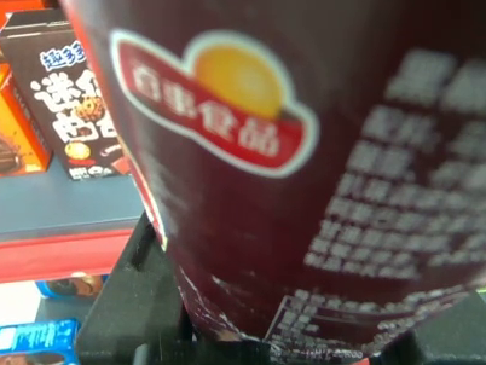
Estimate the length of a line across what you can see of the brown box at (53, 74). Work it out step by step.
Physical size ≈ 14.7 cm
Endpoints: (25, 11), (99, 176)
Size in the image = sqrt((99 - 25)^2 + (176 - 11)^2) = 181 px
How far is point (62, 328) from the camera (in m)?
0.590
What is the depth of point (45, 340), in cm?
58.1
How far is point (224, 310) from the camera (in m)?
0.061
